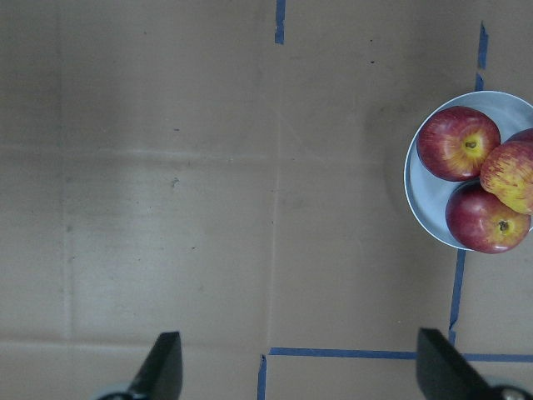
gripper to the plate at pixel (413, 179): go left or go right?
right

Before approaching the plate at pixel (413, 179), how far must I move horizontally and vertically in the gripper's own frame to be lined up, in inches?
6.1 in to the right, then 2.2 in up

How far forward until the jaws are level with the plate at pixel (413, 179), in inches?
11.4 in

